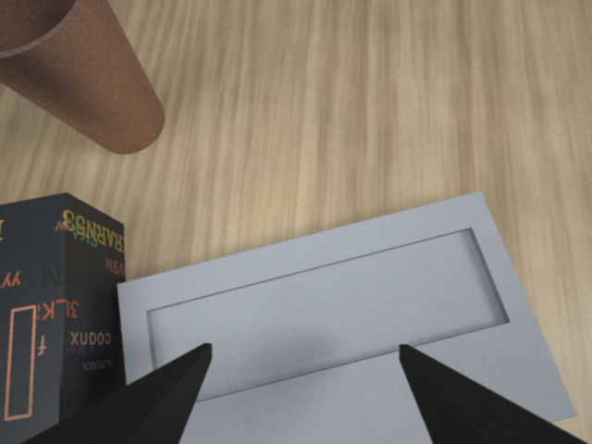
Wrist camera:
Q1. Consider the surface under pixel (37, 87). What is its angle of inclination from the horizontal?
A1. 84°

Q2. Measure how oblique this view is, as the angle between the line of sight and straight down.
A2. 18°

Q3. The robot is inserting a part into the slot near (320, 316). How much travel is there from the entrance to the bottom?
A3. 0.2 inches

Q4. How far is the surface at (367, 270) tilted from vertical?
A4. 90°

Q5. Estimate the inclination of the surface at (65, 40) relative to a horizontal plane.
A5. 84°

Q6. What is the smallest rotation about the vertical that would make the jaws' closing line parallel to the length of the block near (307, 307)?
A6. 14°

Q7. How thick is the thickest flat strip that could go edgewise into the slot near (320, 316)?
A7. 2.0 inches

